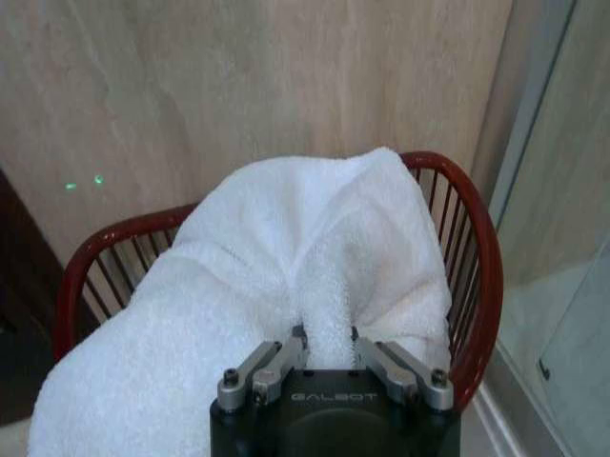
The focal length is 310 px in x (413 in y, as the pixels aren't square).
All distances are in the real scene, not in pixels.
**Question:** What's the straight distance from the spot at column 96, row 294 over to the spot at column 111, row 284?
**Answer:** Approx. 0.02 meters.

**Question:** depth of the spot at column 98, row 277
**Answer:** Approx. 0.31 meters.

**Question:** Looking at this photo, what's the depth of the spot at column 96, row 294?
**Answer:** Approx. 0.32 meters.

